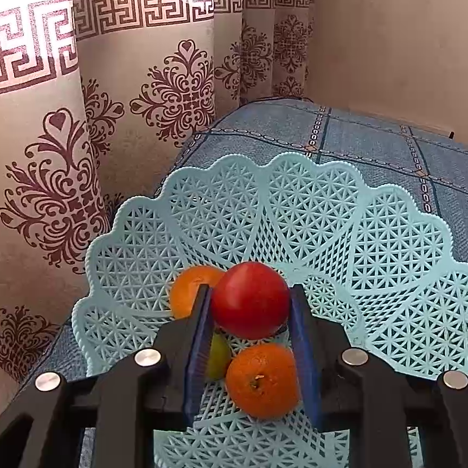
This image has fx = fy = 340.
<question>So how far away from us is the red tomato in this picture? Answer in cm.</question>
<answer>10.7 cm.</answer>
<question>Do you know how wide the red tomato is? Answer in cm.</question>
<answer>2.6 cm.</answer>
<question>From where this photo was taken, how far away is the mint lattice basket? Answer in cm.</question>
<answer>21.6 cm.</answer>
